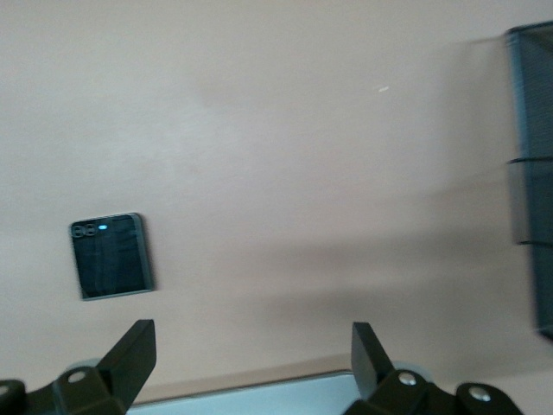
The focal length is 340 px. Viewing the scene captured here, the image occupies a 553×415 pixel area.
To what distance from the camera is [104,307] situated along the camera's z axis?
36.0 cm

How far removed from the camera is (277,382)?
364 mm

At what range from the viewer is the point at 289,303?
361 mm

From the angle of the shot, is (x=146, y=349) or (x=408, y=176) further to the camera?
(x=408, y=176)

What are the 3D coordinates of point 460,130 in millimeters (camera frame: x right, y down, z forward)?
(193, -84, 352)

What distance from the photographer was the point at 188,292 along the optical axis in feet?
1.18

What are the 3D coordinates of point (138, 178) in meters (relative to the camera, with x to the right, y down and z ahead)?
(-0.148, -0.032, 0.352)

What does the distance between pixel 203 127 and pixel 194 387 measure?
0.28 metres

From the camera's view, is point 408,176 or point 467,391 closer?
point 467,391

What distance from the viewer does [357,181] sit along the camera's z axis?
0.35 meters

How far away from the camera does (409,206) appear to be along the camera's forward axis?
1.170 ft

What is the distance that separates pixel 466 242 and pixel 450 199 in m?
0.05

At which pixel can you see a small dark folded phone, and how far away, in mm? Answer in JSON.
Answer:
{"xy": [112, 256], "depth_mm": 353}

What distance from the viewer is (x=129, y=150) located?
0.35 m

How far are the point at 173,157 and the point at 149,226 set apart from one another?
0.252 ft

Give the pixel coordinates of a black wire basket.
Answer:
(530,172)

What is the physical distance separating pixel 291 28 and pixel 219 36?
0.246ft

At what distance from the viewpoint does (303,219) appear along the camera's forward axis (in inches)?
14.02

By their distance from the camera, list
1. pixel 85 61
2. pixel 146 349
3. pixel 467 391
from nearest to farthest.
1. pixel 467 391
2. pixel 146 349
3. pixel 85 61
